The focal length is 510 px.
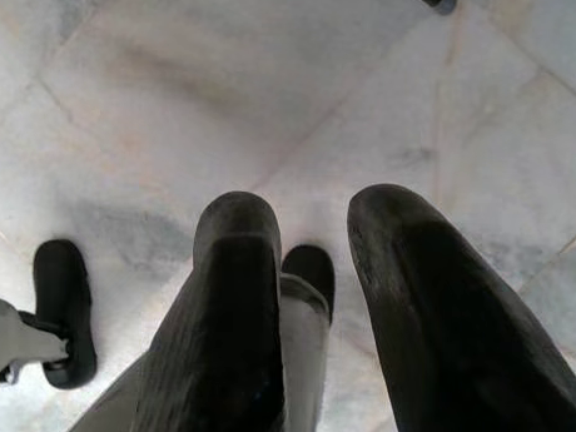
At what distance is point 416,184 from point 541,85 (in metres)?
0.198

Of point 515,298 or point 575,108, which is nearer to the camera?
point 515,298

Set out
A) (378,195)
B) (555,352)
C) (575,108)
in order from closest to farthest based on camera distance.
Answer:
(555,352) → (378,195) → (575,108)

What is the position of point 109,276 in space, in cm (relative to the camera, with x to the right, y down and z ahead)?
(-23.7, 8.0, 66.5)

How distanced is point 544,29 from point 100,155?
59.0cm

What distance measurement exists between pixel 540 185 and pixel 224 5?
0.464 meters

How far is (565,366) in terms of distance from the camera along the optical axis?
0.064 m

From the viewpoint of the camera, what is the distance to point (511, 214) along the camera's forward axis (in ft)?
2.132

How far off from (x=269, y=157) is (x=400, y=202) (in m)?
0.570

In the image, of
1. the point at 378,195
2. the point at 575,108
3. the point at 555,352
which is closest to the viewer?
the point at 555,352

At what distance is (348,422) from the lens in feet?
2.142

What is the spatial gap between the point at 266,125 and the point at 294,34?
12.5 cm

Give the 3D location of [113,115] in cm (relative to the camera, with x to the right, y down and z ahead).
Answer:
(-23.4, -13.4, 66.8)

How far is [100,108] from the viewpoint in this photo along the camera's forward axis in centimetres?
66.9

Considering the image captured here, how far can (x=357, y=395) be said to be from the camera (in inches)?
25.66

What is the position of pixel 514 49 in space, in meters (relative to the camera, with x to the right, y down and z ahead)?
(0.282, -0.209, 0.647)

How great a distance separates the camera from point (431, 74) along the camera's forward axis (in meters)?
0.648

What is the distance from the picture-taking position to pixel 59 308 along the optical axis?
634 mm

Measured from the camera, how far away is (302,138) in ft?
2.137

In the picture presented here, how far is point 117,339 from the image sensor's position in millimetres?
666

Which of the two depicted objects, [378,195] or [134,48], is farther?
[134,48]

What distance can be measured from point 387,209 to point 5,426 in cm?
77.1
